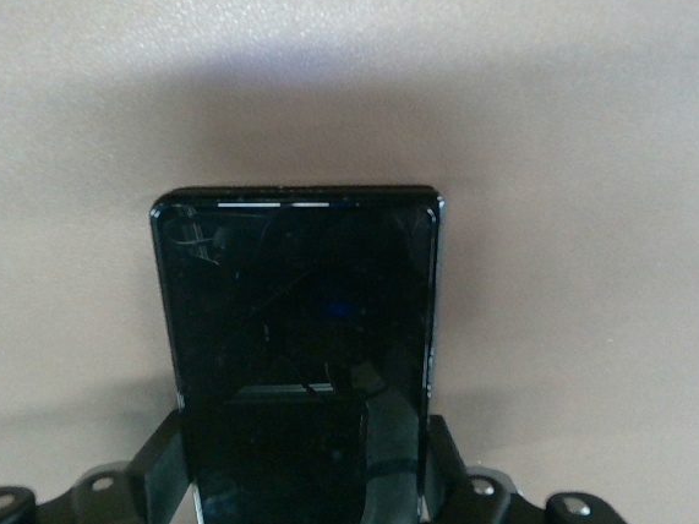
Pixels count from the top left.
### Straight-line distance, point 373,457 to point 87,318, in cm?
9.1 centimeters

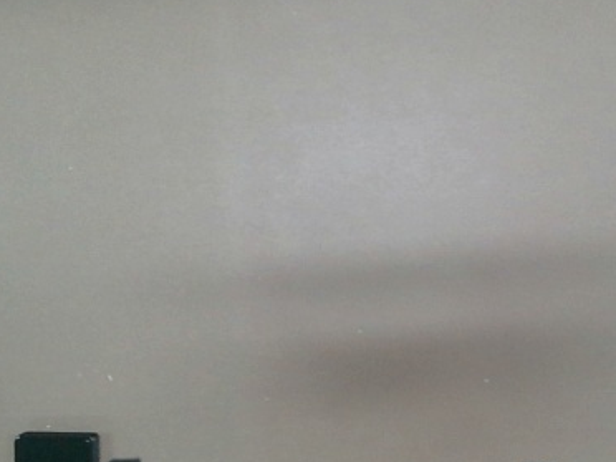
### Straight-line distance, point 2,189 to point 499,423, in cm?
48.1 centimeters

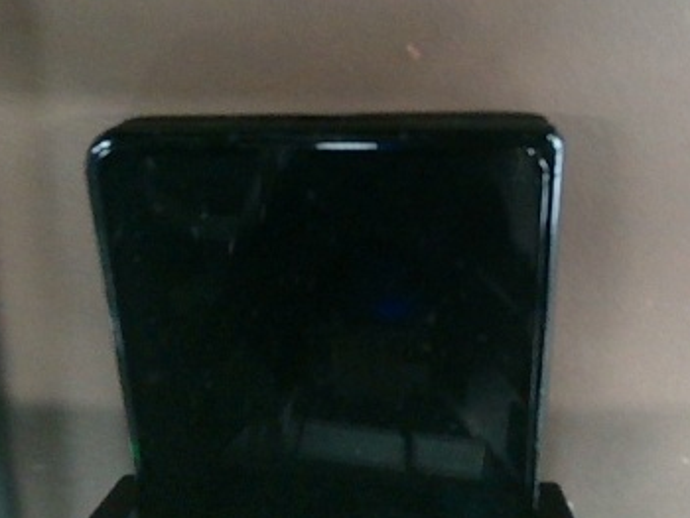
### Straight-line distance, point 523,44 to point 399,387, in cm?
5.9 centimeters

